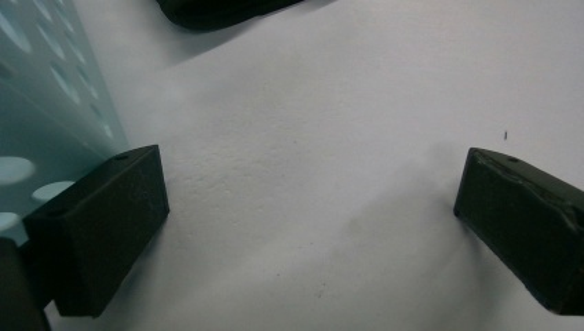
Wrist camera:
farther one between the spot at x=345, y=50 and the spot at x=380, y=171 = the spot at x=345, y=50
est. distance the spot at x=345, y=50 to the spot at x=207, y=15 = 6 cm
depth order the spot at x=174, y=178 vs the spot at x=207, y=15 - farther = the spot at x=207, y=15
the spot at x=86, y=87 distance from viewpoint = 8 cm
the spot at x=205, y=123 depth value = 11 cm
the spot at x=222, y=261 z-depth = 9 cm
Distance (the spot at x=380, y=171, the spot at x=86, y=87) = 9 cm
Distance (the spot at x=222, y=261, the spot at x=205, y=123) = 5 cm
